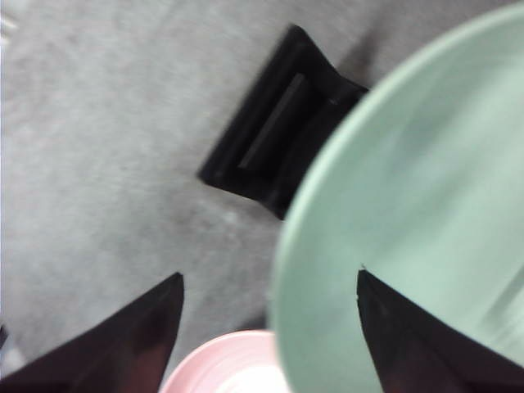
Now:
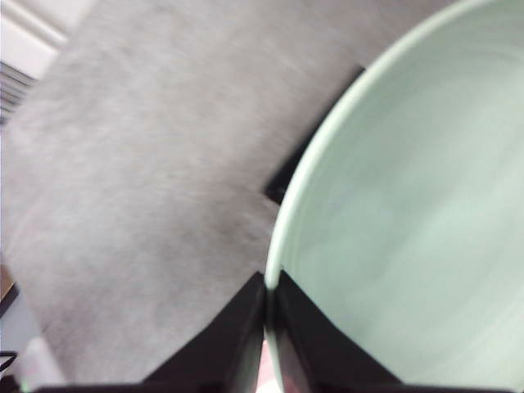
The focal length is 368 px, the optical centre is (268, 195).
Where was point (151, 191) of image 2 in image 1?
[105, 187]
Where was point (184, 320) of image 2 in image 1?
hidden
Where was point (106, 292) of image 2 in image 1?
[70, 297]
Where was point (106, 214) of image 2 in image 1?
[65, 216]
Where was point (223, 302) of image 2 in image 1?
[184, 298]
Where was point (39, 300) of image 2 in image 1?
[10, 310]
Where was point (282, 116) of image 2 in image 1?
[230, 90]
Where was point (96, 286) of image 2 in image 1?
[60, 291]
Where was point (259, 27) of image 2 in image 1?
out of view
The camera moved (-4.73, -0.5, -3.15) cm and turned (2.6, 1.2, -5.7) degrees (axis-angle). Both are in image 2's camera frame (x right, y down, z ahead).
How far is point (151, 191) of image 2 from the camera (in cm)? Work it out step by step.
Same point in image 1: (105, 187)
Lens distortion: small
With the camera's turn undone = (105, 187) rotated by (-2.6, -1.2, 5.7) degrees = (97, 187)
Parallax in x = 97 - 151 = -54 px
Pixels from centre = 97 - 268 = -171 px
Depth = (focal length * move right - pixels from centre * move ahead) / parallax = (368 * (-4.73) - (-171) * (-3.15)) / (-54) = (-1740.64 - 538.65) / (-54) = -2279.29 / (-54) = 42.2 cm
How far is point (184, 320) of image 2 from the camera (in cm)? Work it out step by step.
Same point in image 1: hidden, so can't triangulate
Estimated depth: about 36.8 cm
